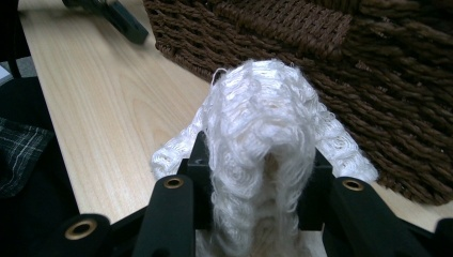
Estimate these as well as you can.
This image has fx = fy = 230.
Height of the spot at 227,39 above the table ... 5.3 cm
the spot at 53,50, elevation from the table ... 0.0 cm
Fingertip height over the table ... 5.3 cm
